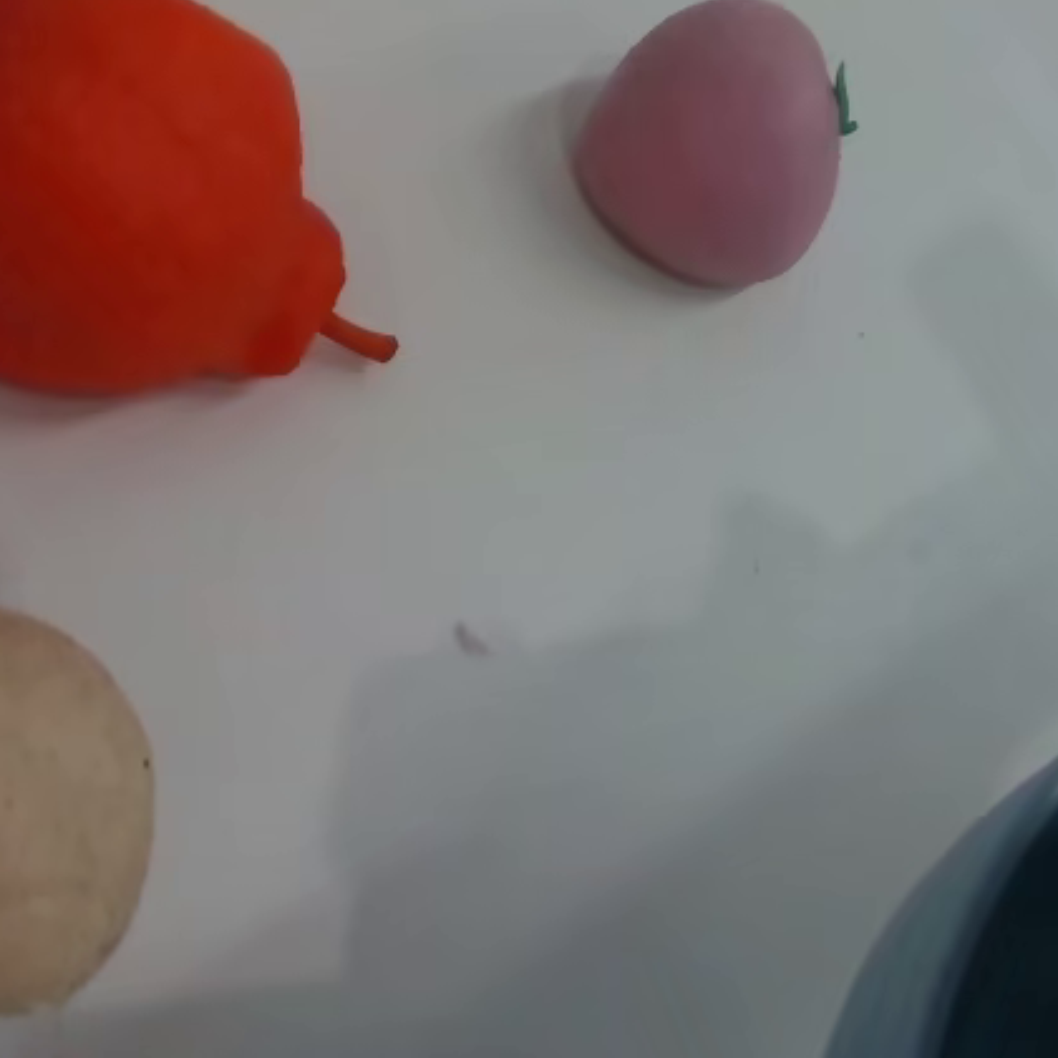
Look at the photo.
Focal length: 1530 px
Work out how far the red pear is from the camera's viewpoint.
(a) 241 millimeters
(b) 498 millimeters
Answer: a
check: width of the pink fruit < 80 millimeters?
(a) No
(b) Yes
Answer: b
